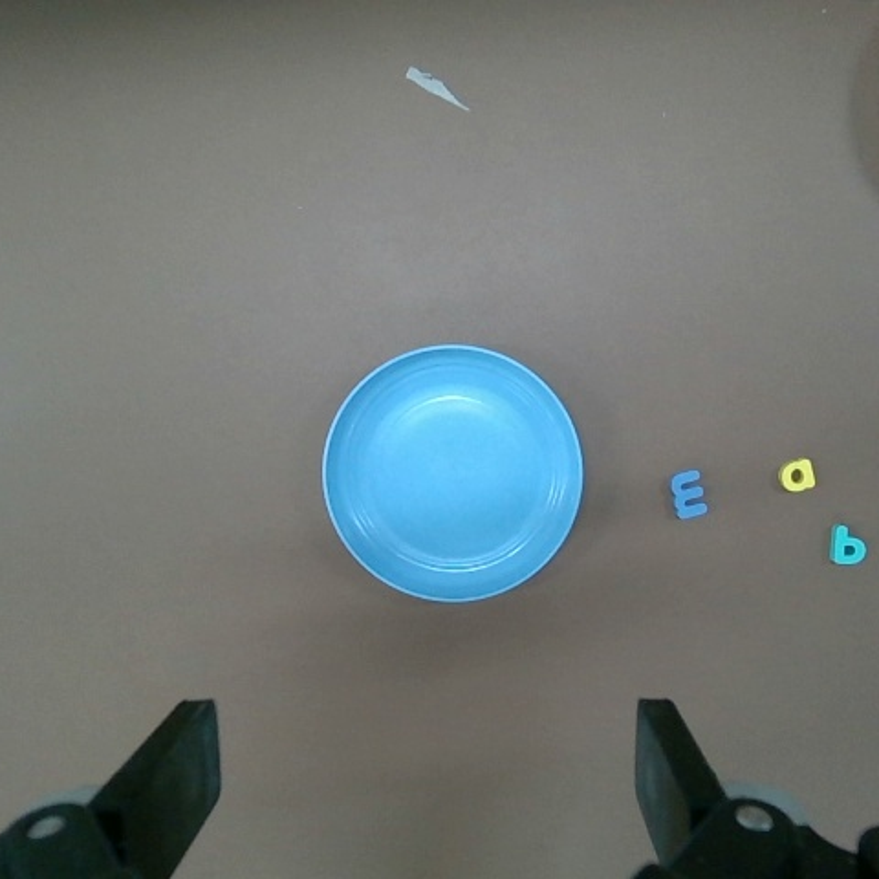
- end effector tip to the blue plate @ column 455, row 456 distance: 39.5 cm
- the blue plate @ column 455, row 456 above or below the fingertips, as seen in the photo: above
